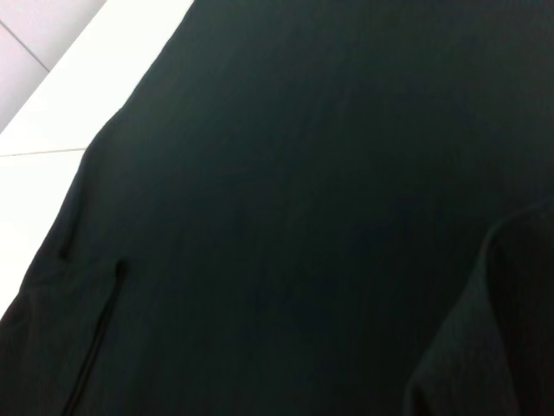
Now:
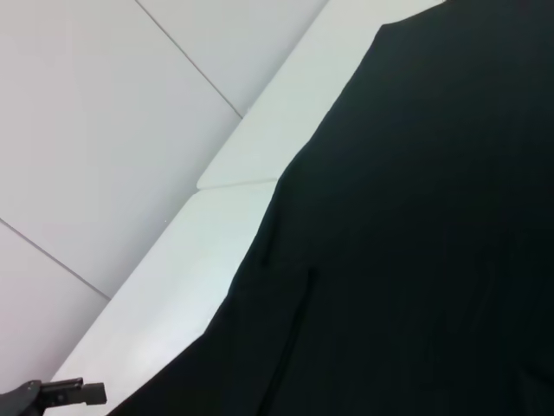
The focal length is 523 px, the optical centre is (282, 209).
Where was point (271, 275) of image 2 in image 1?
[72, 269]
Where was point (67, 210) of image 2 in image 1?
out of view
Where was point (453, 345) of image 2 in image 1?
[271, 352]
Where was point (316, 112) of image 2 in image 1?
[133, 72]
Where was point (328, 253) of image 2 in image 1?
[141, 242]
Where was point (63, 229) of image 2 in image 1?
out of view
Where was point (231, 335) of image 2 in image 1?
[19, 346]
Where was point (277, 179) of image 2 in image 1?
[85, 150]
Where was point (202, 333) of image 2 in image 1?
out of view
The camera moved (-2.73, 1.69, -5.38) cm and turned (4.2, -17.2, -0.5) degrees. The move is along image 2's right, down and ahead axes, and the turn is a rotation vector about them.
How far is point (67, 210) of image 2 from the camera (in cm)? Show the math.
In image 1: out of view, so can't triangulate
Depth ≈ 79.6 cm
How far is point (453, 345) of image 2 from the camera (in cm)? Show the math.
In image 1: (271, 352)
Lens distortion: small
Without the rotation = (271, 352) rotated by (-4.2, 17.2, 0.5) degrees = (432, 402)
Disparity in y = 402 − 345 = 57 px
Pixels from centre = 402 − 209 = 193 px
Depth = (focal length × move down − pixels from centre × move ahead) / disparity = (523 × 1.69 − 193 × (-5.38)) / 57 = (883.87 − (-1038.34)) / 57 = 1922.21 / 57 = 33.7 cm
